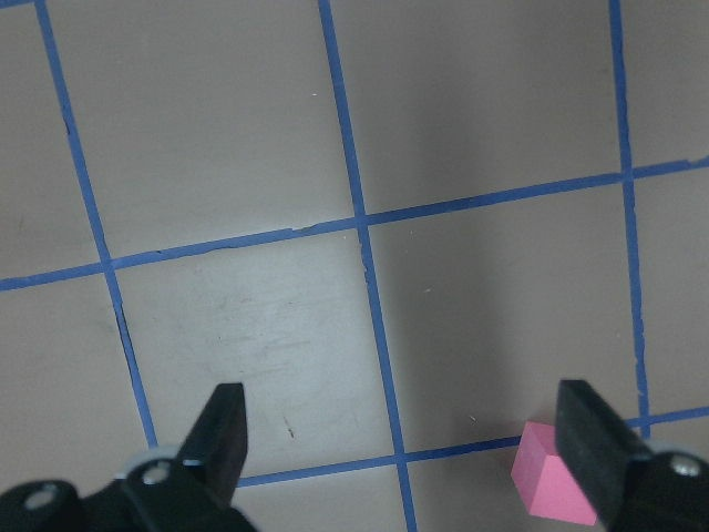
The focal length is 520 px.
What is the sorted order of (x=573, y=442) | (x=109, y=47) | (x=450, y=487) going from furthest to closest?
(x=450, y=487)
(x=109, y=47)
(x=573, y=442)

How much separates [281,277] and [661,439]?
1.309 ft

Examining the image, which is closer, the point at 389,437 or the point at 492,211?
the point at 492,211

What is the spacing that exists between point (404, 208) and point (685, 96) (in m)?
0.259

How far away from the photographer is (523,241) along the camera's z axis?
1.535 ft

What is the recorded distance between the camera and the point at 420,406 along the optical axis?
49.8 cm

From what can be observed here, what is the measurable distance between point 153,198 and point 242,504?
0.312 m

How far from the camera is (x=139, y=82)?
0.445 metres

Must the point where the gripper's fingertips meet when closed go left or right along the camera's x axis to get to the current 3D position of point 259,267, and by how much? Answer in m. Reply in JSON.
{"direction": "left", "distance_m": 0.106}

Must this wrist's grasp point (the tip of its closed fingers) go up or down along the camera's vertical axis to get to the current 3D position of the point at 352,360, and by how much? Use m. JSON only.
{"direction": "down", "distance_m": 0.053}

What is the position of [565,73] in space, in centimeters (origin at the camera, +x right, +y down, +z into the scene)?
(17.2, -16.3, 44.1)

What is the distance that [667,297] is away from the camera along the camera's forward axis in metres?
0.476

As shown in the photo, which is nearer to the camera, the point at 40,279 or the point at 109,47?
the point at 109,47

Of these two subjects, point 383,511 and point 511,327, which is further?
point 383,511

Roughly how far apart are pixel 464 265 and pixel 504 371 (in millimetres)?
111

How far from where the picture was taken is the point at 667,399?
1.622 ft

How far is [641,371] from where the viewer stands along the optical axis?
48.9 centimetres

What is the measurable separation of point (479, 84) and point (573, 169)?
11.1 cm

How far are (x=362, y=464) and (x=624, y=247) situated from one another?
1.053 feet

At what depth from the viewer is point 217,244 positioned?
470mm

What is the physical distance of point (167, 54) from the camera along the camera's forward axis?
17.33 inches

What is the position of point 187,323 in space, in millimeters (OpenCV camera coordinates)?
(-164, 55, 484)

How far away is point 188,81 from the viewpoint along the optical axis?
444mm

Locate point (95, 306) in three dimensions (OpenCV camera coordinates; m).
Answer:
(-0.249, 0.039, 0.482)

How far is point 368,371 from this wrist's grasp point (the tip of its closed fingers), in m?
0.339

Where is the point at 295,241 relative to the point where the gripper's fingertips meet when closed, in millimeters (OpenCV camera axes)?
(-73, -60, 310)

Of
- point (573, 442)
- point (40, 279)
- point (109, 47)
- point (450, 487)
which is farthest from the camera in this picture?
point (450, 487)
